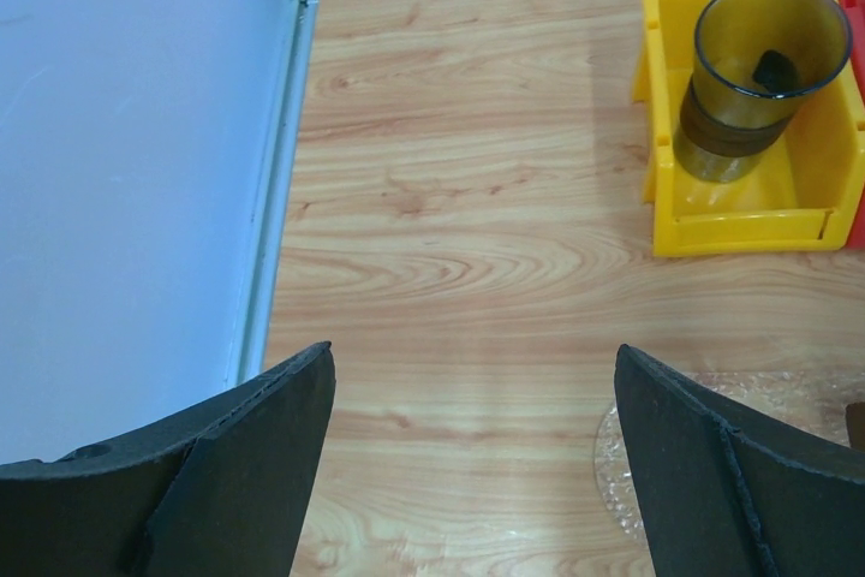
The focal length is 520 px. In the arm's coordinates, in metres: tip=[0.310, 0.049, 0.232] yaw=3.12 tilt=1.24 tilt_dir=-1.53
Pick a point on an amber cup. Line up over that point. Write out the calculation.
Amber cup: pixel (770, 42)
Going straight down, the gripper lands at: (531, 427)
Gap right in the image ≈ 0.166 m
Gap up in the image ≈ 0.231 m
Image right, in the arm's axes = (cos(yaw), sin(yaw)) = (cos(3.12), sin(3.12)) = (-1.000, 0.022)
Image up, in the arm's axes = (-sin(yaw), cos(yaw)) = (-0.022, -1.000)
Move = gap right · image right + gap up · image up = 0.166 · (-1.000, 0.022) + 0.231 · (-0.022, -1.000) = (-0.171, -0.227) m
Target = tip + move = (0.310, 0.049) + (-0.171, -0.227) = (0.139, -0.178) m
Distance to move = √((-0.171)² + (-0.227)²) = 0.284 m
Lined up already (within 0.02 m)? 0.284 ≥ 0.02, so no
